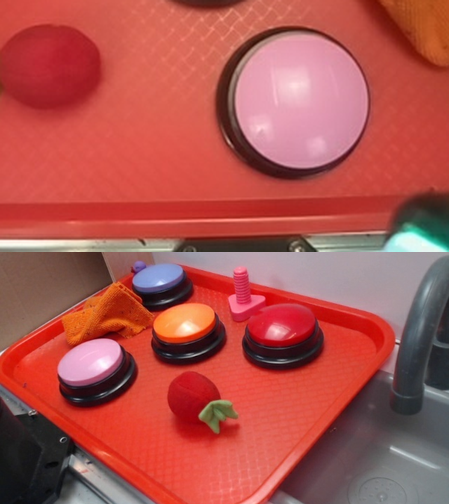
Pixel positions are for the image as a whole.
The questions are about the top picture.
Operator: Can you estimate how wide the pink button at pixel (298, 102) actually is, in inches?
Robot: My estimate is 3.3 inches.
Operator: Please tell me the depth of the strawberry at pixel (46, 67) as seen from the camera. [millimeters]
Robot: Estimated at 256 millimeters.
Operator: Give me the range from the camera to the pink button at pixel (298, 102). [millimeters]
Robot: Its depth is about 268 millimeters.
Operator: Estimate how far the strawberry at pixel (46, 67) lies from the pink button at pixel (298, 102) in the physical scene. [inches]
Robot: About 5.3 inches.
